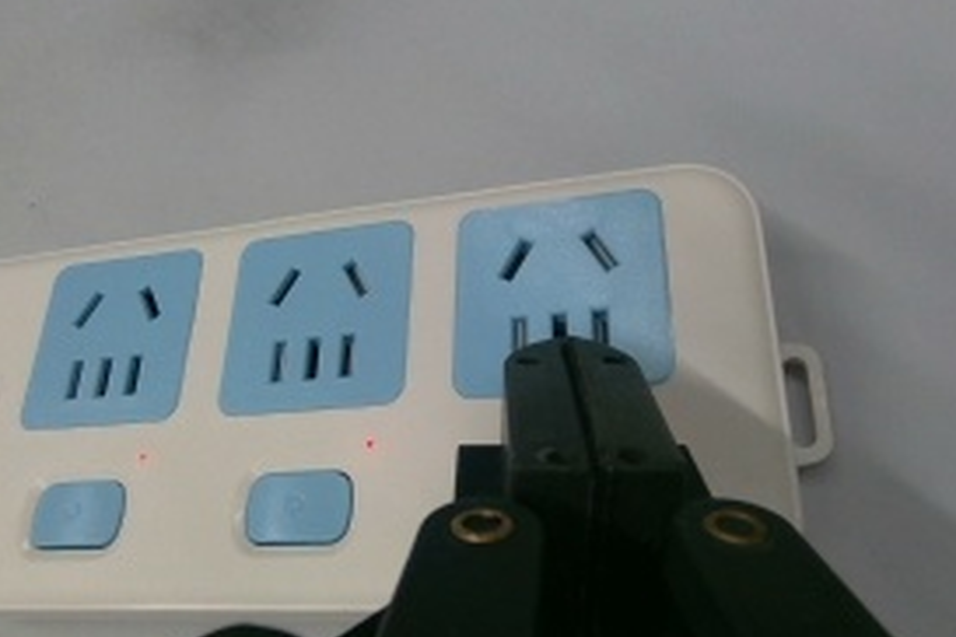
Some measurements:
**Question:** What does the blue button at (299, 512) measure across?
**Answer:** To fit around the blue button at (299, 512), the fingers should spread 1.1 cm.

